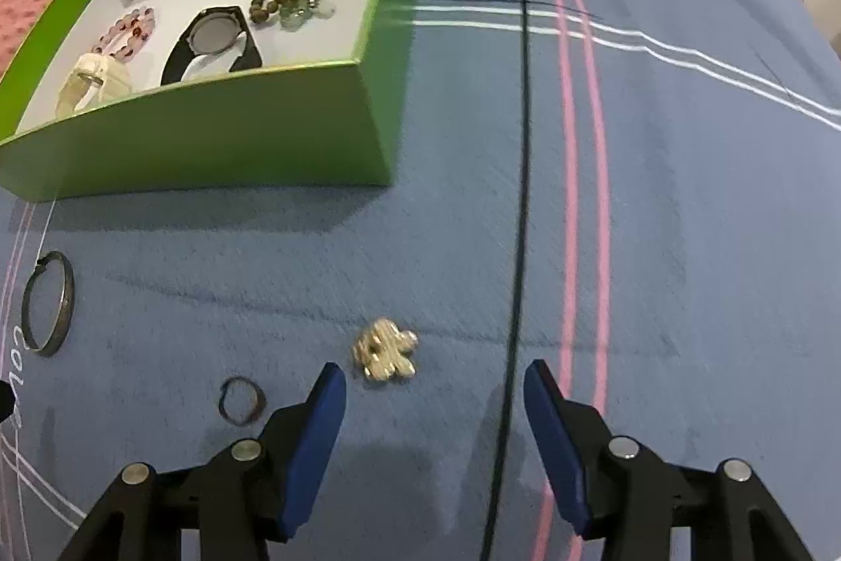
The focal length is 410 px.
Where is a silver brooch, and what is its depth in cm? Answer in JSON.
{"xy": [386, 349], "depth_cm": 14.3}
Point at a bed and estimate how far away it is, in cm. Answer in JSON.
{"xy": [708, 233], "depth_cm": 15.7}
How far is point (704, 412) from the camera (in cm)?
13.6
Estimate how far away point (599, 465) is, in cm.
7.2
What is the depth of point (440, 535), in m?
0.128
